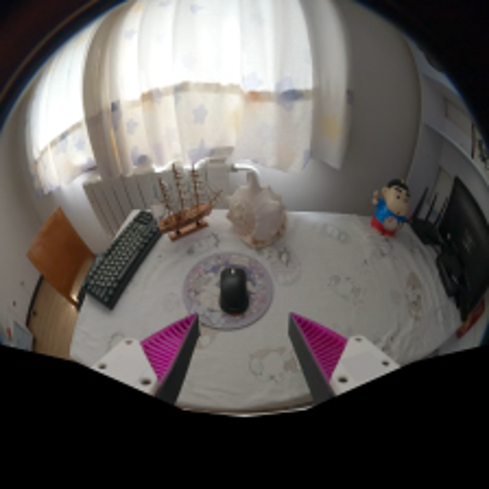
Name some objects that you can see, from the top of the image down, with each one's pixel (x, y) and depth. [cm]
white radiator: [112, 201], 83.4 cm
cartoon boy figurine: [391, 204], 50.0 cm
large white seashell: [258, 215], 51.4 cm
wooden model ship: [186, 215], 55.0 cm
black keyboard: [110, 276], 42.1 cm
round purple mouse pad: [201, 280], 47.5 cm
black computer mouse: [234, 295], 41.5 cm

